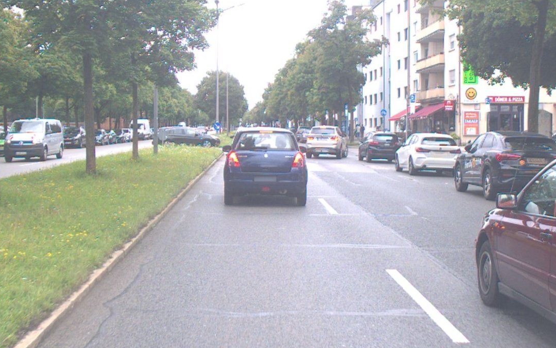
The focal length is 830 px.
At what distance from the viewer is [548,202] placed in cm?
625

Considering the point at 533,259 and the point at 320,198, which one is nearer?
the point at 533,259

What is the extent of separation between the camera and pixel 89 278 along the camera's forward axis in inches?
304

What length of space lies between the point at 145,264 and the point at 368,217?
6118 mm

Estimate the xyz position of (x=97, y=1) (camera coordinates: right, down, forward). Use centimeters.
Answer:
(-381, -348, 1734)

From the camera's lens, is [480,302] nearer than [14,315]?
No

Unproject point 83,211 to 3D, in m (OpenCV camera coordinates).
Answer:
(-2.84, 0.51, 12.12)

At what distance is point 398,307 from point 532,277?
4.03ft

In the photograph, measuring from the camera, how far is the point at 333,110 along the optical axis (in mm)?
77647

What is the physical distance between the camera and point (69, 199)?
13.7 metres

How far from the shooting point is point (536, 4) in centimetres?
2495

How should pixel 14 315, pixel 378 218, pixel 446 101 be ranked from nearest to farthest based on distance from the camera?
pixel 14 315, pixel 378 218, pixel 446 101

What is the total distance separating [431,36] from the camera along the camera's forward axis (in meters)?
72.2

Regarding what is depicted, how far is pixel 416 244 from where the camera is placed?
11.1 metres

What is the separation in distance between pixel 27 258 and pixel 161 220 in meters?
5.64

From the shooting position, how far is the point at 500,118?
6538cm

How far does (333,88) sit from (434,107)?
9063mm

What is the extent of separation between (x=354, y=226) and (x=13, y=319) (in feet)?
26.5

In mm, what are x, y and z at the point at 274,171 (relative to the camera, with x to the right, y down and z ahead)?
(-56, -51, 15886)

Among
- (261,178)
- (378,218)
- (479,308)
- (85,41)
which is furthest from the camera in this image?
(85,41)

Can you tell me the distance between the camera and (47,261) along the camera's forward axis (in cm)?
783

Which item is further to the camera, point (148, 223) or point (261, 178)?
point (261, 178)

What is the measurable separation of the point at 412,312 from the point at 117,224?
5.08 m
